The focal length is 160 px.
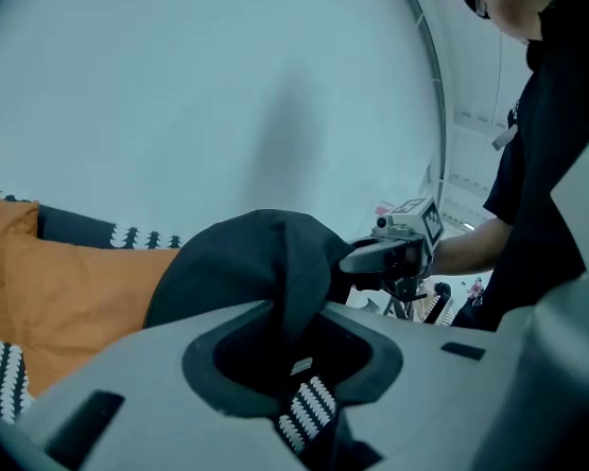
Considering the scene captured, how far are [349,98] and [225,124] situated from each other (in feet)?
1.85

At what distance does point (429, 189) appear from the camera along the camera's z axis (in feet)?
8.35

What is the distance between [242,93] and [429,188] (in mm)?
3580

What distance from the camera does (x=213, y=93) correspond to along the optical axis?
0.30m

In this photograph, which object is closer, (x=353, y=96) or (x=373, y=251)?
(x=373, y=251)

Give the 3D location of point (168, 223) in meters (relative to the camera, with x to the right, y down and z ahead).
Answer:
(-0.380, -0.031, 0.403)

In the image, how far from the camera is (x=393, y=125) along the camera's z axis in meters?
0.82

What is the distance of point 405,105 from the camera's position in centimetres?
81.0

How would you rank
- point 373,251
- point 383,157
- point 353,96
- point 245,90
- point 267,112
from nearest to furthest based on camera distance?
point 373,251 < point 245,90 < point 267,112 < point 353,96 < point 383,157

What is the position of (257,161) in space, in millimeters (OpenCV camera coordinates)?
(-121, -242, 482)

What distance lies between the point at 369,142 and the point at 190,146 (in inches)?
34.18

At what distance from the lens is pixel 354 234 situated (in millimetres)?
1104

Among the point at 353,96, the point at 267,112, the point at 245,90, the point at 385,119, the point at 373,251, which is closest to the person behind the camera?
the point at 373,251

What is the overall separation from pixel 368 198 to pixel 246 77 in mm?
947

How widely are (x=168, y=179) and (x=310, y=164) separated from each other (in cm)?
51.0

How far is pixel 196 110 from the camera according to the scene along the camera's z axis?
30.6cm

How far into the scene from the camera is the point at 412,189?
1508 mm

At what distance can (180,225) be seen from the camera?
0.43 metres

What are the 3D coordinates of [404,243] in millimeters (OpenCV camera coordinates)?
(156, 13, 202)

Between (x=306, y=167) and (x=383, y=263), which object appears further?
(x=306, y=167)

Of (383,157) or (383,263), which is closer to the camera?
(383,263)

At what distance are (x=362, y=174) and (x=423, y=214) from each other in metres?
0.73

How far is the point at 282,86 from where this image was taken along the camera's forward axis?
389 mm
